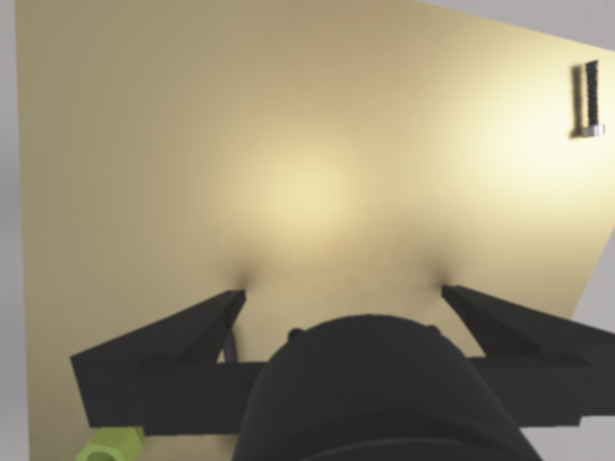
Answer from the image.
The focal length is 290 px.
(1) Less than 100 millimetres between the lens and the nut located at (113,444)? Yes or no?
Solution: No.
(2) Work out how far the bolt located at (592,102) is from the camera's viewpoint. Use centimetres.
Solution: That's 11.8 centimetres.
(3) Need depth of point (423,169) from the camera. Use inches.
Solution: Approximately 5.3 inches.
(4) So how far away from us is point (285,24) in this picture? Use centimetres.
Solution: The depth is 12.5 centimetres.
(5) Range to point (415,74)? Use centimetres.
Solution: The depth is 12.6 centimetres.
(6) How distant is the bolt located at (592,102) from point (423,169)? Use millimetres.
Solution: Straight line: 72 millimetres.
